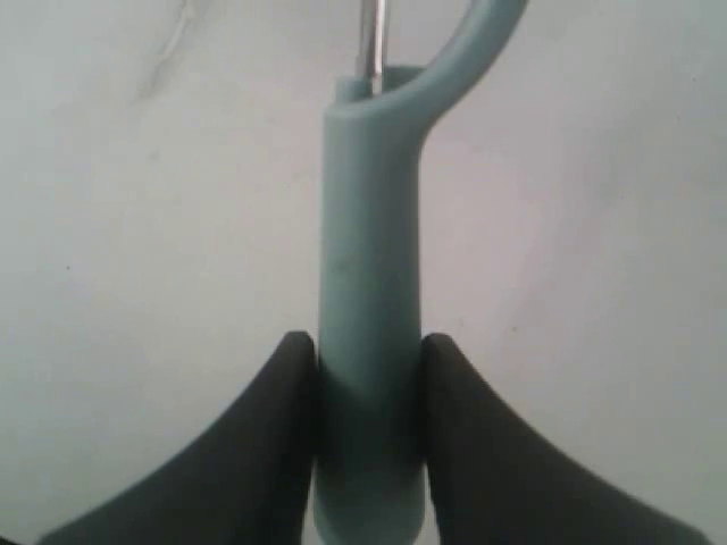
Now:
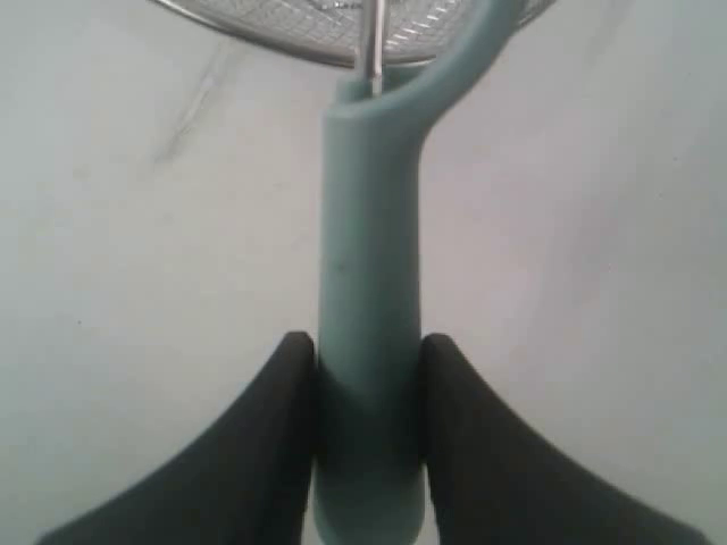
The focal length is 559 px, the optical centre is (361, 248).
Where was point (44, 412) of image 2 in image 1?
[38, 361]
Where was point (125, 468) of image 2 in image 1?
[124, 415]
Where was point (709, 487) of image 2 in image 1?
[722, 420]
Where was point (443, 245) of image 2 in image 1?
[446, 179]
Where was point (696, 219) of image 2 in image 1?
[714, 143]
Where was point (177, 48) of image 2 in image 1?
out of view
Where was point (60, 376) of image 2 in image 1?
[52, 324]
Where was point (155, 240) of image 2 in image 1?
[140, 180]
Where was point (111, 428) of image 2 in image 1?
[108, 375]
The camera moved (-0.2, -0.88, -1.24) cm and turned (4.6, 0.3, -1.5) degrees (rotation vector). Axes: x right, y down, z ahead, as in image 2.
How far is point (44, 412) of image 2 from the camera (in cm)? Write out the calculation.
In image 1: (38, 361)
Lens distortion: small
With the camera's turn undone = (38, 361) rotated by (-4.6, -0.3, 1.5) degrees = (24, 400)
Shift in x = 24 − 44 = -20 px
Pixels from centre = 24 − 361 = -337 px
Depth = (focal length × move right − pixels from centre × move ahead) ÷ shift = (559 × (-0.2) − (-337) × (-1.24)) ÷ (-20) = (-111.8 − 417.88) ÷ (-20) = -529.68 ÷ (-20) = 26.5 cm
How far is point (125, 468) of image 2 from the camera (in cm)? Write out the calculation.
In image 1: (124, 415)
Lens distortion: small
With the camera's turn undone = (124, 415) rotated by (-4.6, -0.3, 1.5) degrees = (109, 459)
Shift in x = 109 − 125 = -16 px
Pixels from centre = 109 − 361 = -252 px
Depth = (focal length × move right − pixels from centre × move ahead) ÷ shift = (559 × (-0.2) − (-252) × (-1.24)) ÷ (-16) = (-111.8 − 312.48) ÷ (-16) = -424.28 ÷ (-16) = 26.5 cm
